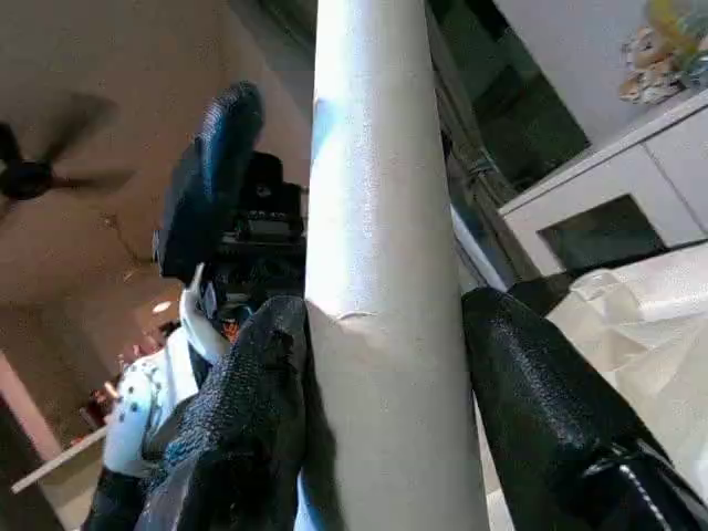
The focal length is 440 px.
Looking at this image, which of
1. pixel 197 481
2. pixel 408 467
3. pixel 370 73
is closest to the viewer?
pixel 197 481

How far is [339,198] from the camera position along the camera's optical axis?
108mm

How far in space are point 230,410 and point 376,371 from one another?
3.5 cm

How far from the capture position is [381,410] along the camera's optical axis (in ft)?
0.289

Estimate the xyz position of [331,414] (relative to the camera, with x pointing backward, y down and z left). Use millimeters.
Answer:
(-91, 30, 5)

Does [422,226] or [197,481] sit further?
[422,226]

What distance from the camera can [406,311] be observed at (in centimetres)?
9.7

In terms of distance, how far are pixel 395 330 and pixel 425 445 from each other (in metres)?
0.024

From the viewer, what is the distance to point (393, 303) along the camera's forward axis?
0.318 feet

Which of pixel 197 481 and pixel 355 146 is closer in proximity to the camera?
pixel 197 481

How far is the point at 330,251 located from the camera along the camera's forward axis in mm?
104

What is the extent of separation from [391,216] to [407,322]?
0.026 m

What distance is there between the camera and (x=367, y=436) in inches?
3.40

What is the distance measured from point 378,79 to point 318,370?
80mm

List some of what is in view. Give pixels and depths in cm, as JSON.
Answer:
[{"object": "leg", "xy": [383, 278], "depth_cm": 9.9}]

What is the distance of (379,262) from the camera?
100mm

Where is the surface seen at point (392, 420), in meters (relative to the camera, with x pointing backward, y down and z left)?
(-0.087, 0.031, -0.007)

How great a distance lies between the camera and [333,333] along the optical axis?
0.315ft
